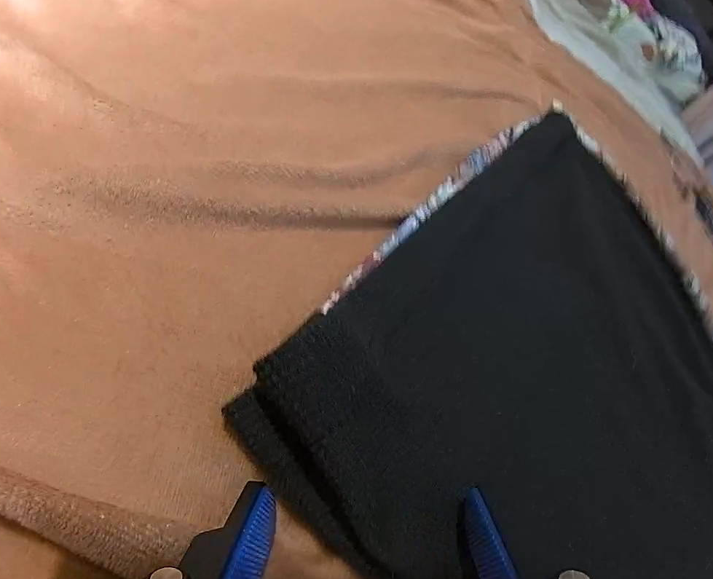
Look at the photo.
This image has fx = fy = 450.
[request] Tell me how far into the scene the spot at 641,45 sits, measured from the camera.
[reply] 102.7 centimeters
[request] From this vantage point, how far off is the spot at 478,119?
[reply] 25.2 centimeters
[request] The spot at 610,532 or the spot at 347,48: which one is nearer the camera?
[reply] The spot at 610,532
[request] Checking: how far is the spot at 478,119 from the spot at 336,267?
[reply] 16.4 centimeters
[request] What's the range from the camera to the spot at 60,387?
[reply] 8.7 centimeters
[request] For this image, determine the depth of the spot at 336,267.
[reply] 14.8 centimeters
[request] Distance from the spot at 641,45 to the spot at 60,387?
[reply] 156.0 centimeters
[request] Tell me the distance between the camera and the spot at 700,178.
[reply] 61.0 centimeters
